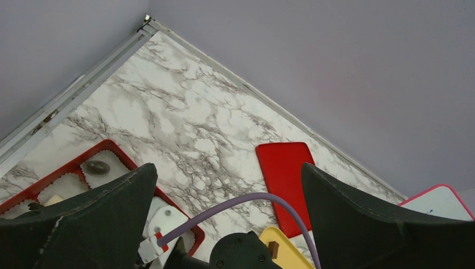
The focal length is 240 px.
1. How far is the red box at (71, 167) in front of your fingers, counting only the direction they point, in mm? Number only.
139
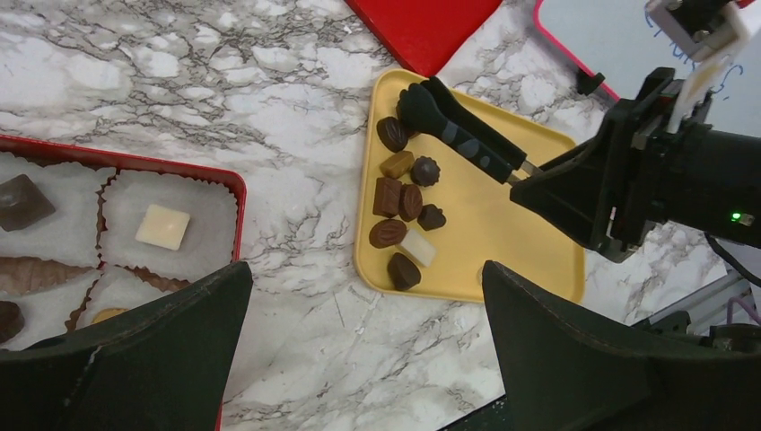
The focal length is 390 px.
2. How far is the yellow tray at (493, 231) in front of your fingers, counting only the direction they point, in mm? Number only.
185
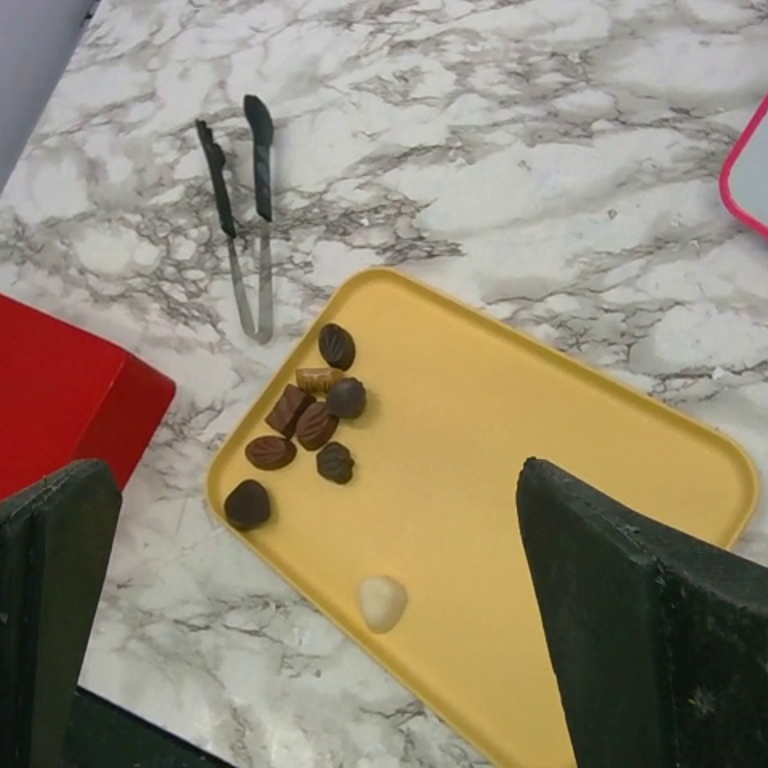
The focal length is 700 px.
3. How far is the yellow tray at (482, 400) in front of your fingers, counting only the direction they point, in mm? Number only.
207
